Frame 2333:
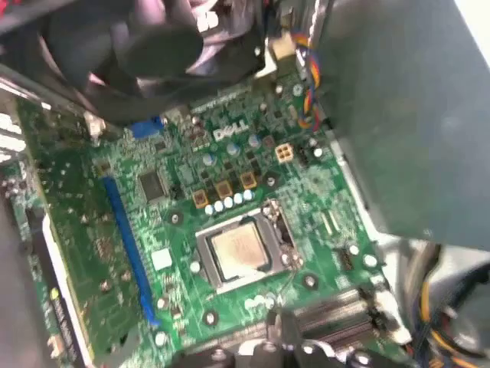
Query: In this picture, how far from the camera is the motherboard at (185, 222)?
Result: 8.7 inches
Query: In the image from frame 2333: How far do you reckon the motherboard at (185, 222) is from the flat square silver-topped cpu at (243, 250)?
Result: 1.9 inches
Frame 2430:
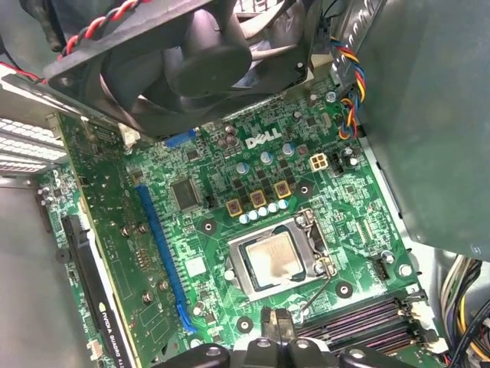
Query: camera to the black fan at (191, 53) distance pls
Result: 4.3 inches
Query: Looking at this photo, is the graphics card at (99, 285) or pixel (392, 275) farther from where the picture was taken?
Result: pixel (392, 275)
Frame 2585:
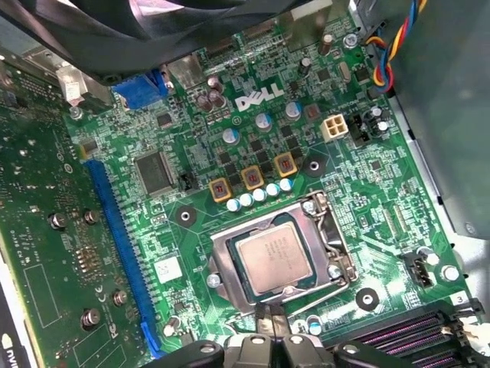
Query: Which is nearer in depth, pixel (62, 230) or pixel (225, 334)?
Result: pixel (62, 230)
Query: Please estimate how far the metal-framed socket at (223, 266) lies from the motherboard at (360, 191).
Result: 3.3 inches
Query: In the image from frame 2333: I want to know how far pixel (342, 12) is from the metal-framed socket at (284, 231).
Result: 5.4 inches
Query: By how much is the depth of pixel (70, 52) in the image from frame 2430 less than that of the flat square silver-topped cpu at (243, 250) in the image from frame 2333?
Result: 5.0 inches
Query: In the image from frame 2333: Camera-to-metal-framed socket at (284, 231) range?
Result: 8.5 inches
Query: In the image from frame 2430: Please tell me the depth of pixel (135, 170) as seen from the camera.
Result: 9.1 inches
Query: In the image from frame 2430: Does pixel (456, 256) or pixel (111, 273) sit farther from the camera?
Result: pixel (456, 256)
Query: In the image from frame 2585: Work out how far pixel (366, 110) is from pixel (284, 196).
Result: 2.5 inches
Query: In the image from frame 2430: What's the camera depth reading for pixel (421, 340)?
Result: 7.5 inches
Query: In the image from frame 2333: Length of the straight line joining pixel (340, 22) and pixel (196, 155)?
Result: 5.0 inches
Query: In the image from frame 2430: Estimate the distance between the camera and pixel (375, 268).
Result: 8.3 inches
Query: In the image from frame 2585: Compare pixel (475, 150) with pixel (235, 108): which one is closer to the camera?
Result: pixel (475, 150)
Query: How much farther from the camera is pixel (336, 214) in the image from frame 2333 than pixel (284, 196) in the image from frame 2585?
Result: 2.1 inches
